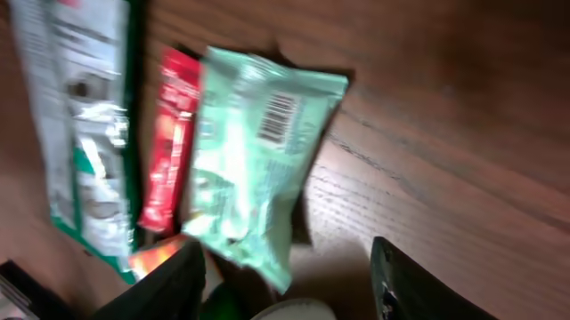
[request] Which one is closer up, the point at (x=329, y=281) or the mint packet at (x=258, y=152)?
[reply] the mint packet at (x=258, y=152)
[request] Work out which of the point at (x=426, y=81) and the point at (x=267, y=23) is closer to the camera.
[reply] the point at (x=426, y=81)
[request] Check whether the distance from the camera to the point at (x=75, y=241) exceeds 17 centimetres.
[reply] yes
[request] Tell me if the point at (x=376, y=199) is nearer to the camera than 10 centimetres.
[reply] no
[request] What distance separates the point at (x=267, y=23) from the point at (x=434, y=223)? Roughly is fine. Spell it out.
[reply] fourteen centimetres
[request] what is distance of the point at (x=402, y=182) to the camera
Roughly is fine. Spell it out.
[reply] fifteen centimetres
